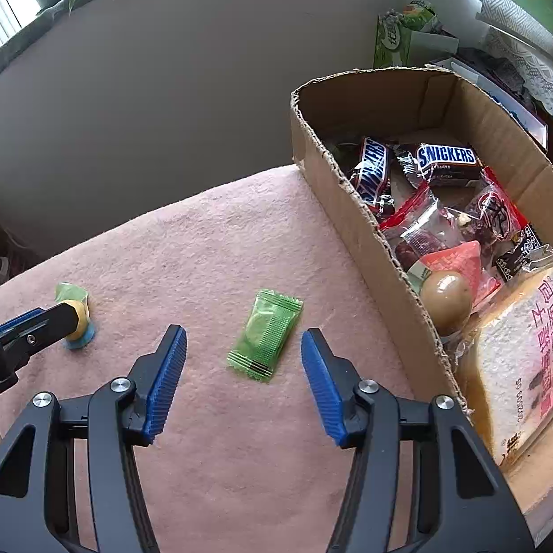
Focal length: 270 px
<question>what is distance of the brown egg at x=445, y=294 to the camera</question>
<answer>It's about 0.090 m away.</answer>
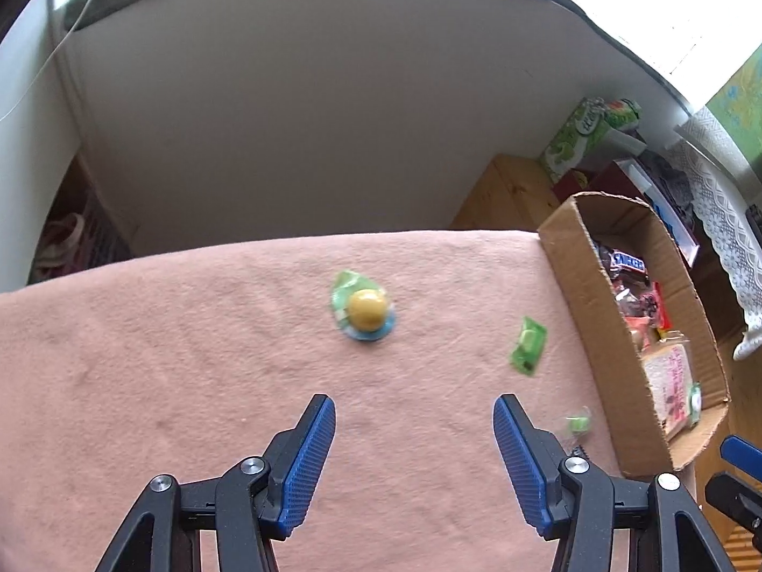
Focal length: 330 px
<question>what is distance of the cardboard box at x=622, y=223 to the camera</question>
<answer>It's about 0.337 m away.</answer>
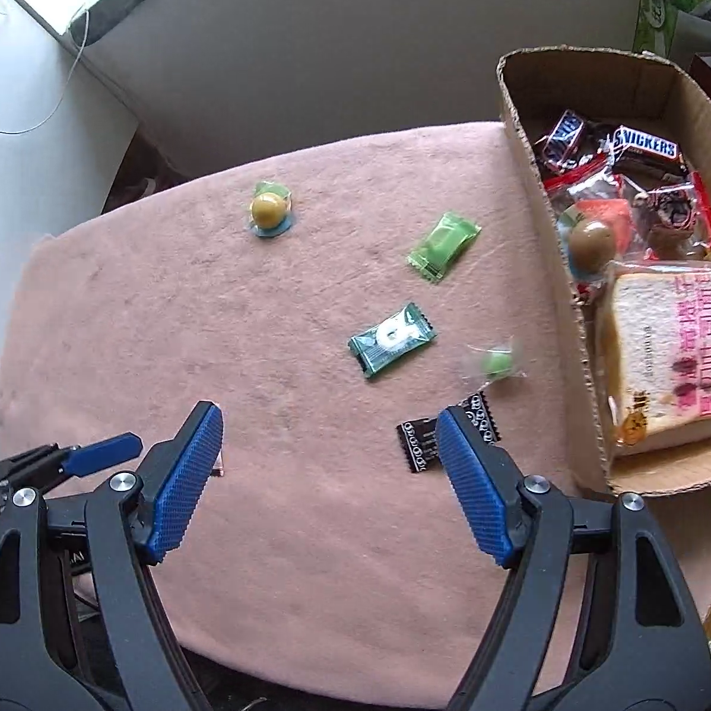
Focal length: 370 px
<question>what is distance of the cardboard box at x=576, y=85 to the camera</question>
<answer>It's about 0.182 m away.</answer>
